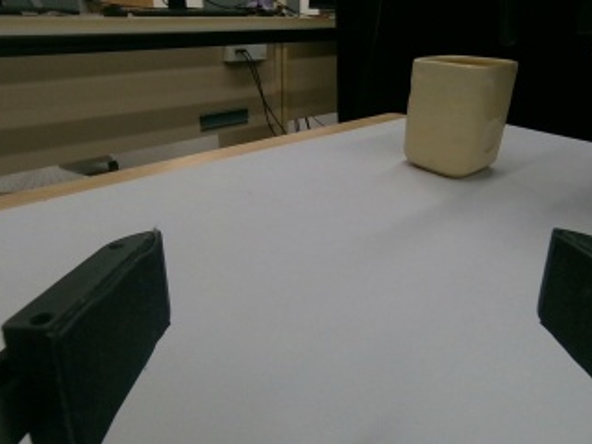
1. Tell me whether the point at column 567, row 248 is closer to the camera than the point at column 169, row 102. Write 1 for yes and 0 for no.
1
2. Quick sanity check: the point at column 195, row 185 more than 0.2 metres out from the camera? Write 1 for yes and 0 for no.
1
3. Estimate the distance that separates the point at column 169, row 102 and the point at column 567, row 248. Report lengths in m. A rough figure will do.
1.5 metres
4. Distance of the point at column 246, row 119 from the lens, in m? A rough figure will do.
1.7 metres
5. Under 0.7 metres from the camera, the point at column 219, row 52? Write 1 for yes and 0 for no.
0
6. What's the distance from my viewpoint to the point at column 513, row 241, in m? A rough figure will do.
0.3 metres
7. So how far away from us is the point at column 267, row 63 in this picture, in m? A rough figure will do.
1.6 metres
